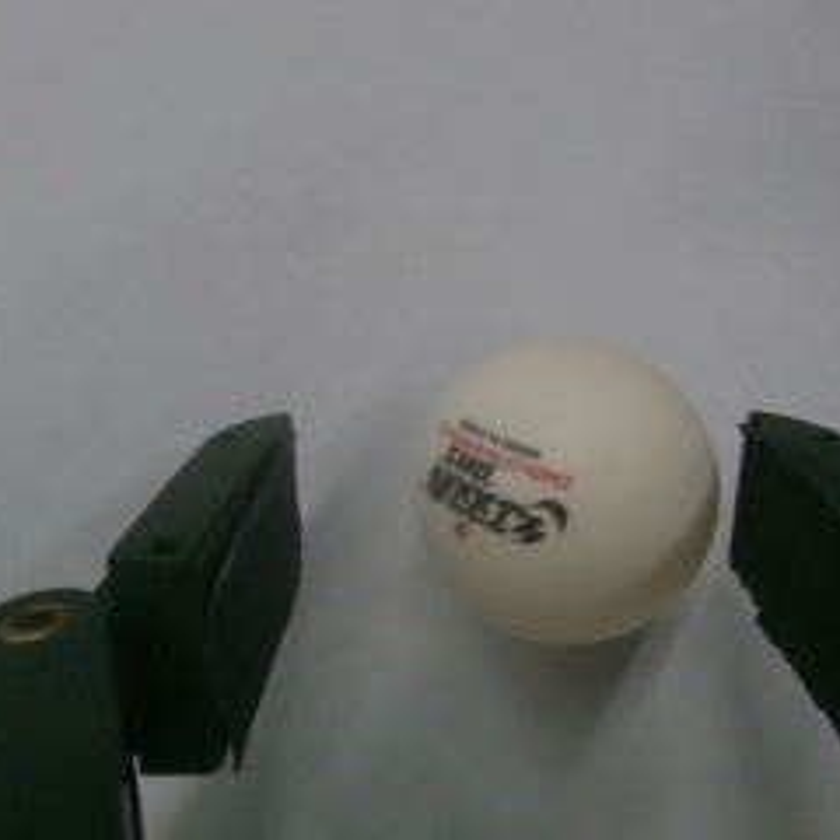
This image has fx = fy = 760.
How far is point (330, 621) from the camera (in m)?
0.110
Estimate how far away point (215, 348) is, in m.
0.133
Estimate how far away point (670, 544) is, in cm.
8.8
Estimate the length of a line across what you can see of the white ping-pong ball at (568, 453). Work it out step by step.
Actual size ≈ 3.7 cm
Edges: (568, 344), (568, 645)
Apparent size = 645 - 344 = 301 px
